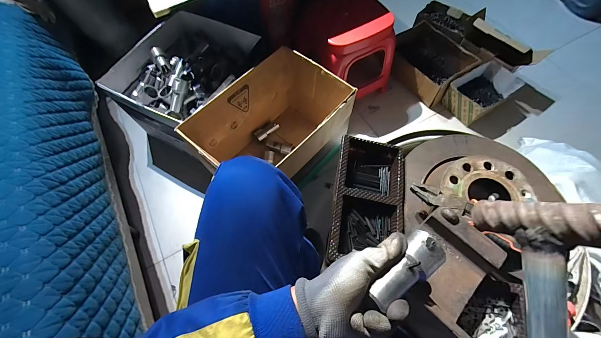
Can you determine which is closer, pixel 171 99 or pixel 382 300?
pixel 382 300

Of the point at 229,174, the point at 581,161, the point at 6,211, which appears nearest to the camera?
the point at 229,174

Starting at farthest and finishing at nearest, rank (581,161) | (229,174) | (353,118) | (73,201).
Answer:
(353,118) > (581,161) > (73,201) > (229,174)

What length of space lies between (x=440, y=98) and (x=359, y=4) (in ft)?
1.362

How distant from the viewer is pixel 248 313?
253 millimetres

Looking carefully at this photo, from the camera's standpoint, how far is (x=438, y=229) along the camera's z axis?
37.9 cm

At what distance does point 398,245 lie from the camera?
0.279 meters

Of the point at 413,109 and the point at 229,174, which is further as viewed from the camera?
the point at 413,109

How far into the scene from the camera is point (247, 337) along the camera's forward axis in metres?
0.237

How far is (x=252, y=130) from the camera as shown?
2.756ft

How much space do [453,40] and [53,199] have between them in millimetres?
1190

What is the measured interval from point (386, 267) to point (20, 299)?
0.495 metres

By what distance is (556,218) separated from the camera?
0.150m

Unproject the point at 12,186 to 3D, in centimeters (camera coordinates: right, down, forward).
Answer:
(-46.4, 2.8, 41.8)

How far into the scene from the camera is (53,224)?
1.425ft

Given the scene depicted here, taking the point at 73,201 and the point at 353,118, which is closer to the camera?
the point at 73,201

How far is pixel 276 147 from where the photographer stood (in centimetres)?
84.4

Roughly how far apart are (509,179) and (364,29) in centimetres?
53.6

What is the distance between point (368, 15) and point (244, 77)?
16.06 inches

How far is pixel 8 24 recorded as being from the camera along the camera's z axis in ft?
1.721

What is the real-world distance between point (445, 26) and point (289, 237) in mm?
1013

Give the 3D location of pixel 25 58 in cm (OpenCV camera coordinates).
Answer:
(-54.0, -21.7, 51.0)

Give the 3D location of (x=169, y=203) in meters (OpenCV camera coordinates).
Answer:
(-0.420, 0.110, 0.830)
